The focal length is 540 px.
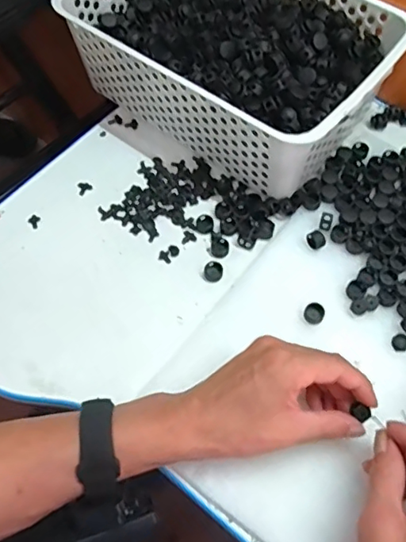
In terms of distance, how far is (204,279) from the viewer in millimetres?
497

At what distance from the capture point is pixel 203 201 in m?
0.536

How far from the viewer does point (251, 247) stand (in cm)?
50.9

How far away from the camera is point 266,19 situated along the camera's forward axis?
1.704 ft

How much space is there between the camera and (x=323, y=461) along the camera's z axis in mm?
423

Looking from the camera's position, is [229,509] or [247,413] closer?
[247,413]

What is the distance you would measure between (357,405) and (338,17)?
0.370 meters

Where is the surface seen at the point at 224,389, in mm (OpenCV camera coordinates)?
(15, 81, 381)

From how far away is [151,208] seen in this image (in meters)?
0.533

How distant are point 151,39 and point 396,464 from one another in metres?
0.425

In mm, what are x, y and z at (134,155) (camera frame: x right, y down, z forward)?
(-72, -121, 565)

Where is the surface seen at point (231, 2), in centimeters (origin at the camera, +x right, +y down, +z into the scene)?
(3.0, -28.3, 55.9)

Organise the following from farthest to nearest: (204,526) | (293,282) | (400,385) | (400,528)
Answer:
(204,526), (293,282), (400,385), (400,528)

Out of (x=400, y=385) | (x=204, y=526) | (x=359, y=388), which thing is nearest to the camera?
(x=359, y=388)

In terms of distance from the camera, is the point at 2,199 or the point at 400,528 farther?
the point at 2,199

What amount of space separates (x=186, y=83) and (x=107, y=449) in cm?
30.2

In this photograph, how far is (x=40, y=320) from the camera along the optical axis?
0.485 meters

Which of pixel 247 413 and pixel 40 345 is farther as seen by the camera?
pixel 40 345

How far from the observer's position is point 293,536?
1.314ft

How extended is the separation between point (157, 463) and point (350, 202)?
0.292 metres

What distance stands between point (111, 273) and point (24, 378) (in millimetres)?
117

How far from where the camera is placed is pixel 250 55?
47.7cm

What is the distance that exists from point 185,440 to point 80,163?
1.031ft
